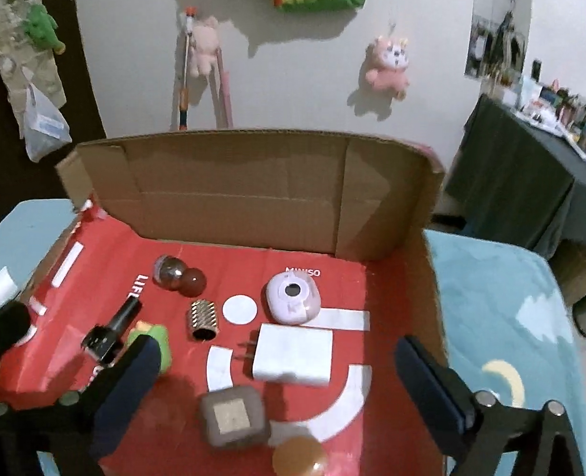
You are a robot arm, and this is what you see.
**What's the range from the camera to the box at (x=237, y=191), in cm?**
26.9 centimeters

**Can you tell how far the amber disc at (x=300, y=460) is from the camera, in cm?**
15.4 centimeters

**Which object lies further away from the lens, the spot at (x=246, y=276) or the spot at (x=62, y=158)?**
the spot at (x=62, y=158)

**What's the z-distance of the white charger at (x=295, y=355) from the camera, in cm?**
20.6 centimeters

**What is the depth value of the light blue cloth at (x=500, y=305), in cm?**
26.4 centimeters

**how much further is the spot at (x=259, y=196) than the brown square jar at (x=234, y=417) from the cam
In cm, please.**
9.6 centimeters

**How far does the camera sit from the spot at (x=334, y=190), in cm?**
25.3 centimeters

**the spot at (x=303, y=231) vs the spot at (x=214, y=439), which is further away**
the spot at (x=303, y=231)

